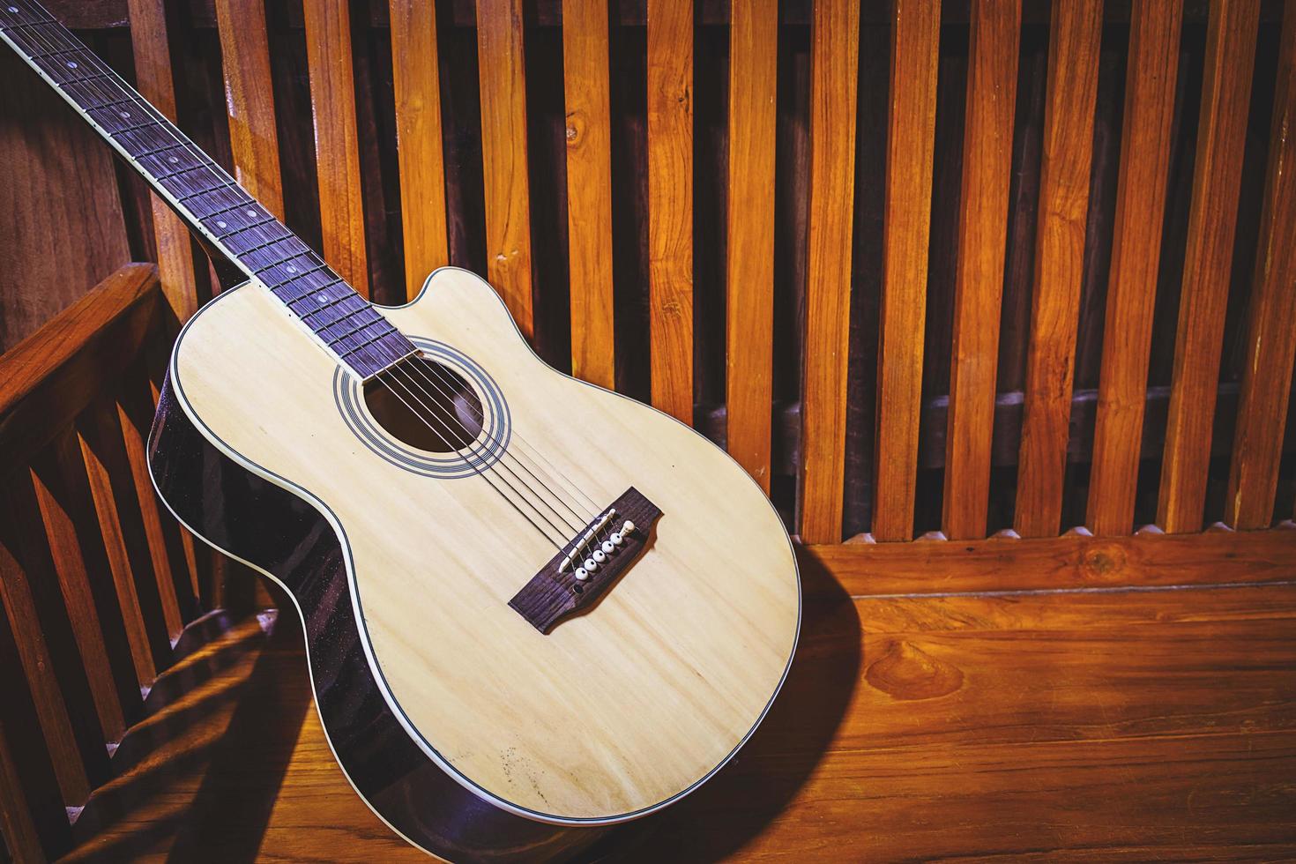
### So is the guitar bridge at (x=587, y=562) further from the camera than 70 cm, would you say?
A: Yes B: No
A

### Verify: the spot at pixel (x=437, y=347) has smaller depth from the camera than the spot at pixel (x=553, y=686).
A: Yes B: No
B

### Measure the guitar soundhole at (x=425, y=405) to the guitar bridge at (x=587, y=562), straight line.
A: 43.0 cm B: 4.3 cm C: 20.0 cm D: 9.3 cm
C

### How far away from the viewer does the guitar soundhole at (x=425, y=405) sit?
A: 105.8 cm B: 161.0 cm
A

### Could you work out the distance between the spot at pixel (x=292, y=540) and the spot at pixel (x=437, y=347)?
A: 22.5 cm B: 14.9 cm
A

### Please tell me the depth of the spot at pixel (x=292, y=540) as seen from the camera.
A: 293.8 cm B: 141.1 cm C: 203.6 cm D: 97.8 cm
D

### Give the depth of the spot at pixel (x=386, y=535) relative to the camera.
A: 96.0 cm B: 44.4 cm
A

